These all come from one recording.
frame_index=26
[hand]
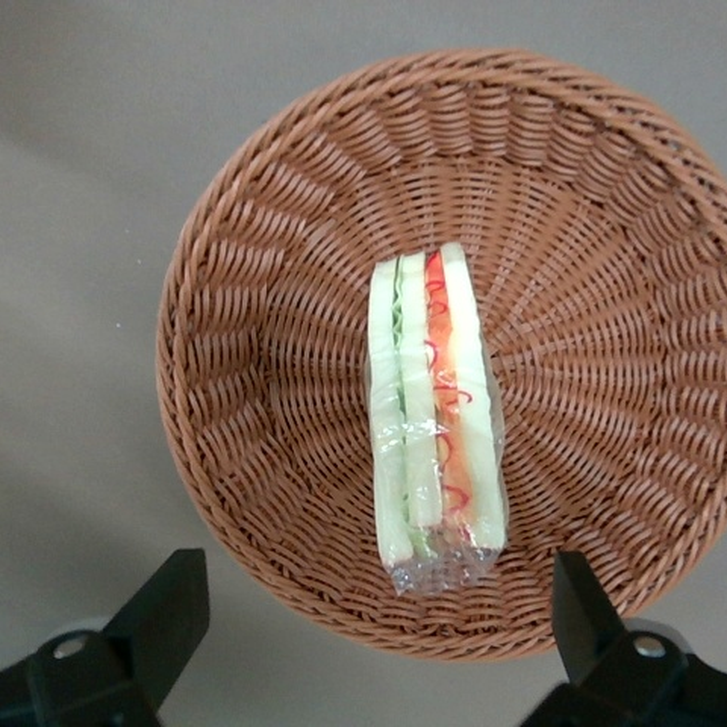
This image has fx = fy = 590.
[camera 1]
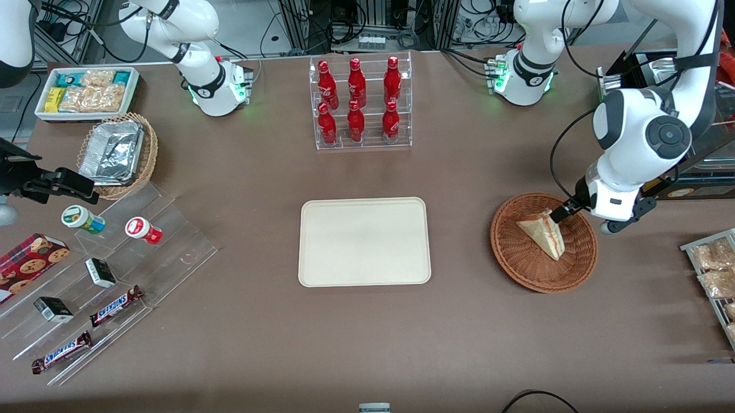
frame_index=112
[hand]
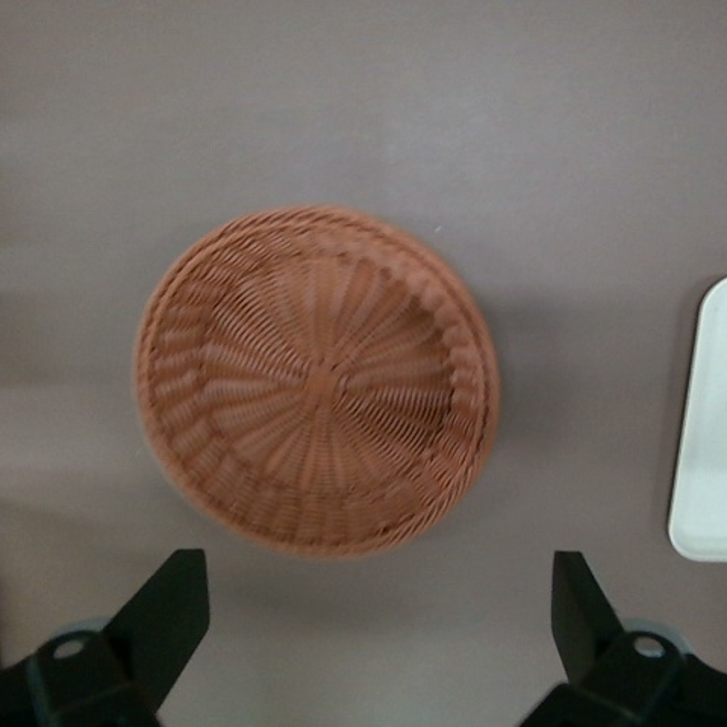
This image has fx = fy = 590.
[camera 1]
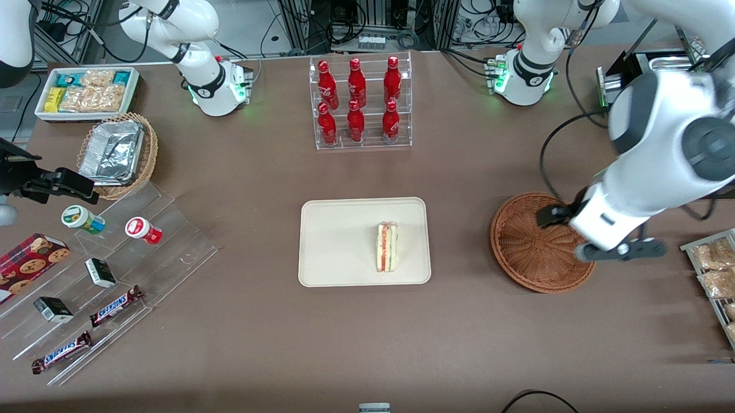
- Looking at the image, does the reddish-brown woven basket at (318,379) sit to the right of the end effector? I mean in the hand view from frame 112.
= no
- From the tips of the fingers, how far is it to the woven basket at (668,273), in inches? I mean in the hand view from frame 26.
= 8.3
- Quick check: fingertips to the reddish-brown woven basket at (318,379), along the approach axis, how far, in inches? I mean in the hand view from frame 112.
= 13.7
